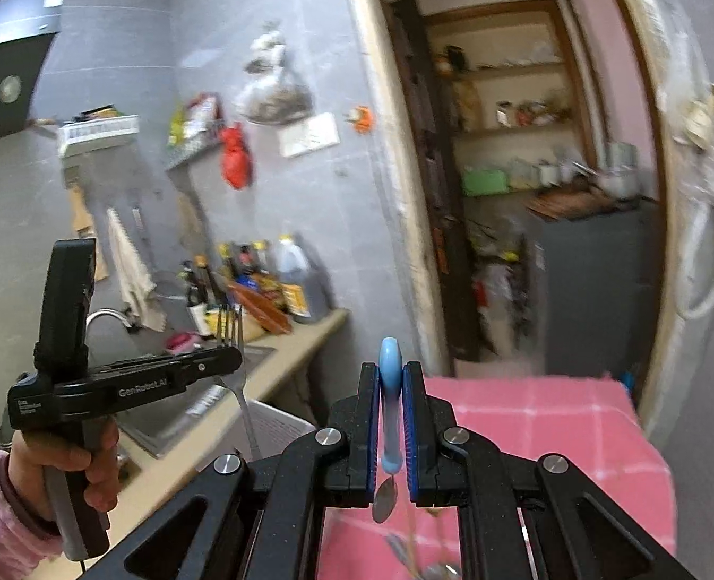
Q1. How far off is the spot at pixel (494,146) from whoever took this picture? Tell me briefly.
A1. 1762 mm.

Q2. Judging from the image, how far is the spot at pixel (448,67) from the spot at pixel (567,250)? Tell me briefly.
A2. Looks like 1389 mm.

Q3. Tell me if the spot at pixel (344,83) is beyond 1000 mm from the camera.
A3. no

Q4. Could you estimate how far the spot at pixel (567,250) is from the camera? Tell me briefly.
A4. The spot at pixel (567,250) sits about 939 mm away.

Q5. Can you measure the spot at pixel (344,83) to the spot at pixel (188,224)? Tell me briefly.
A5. They're about 703 mm apart.

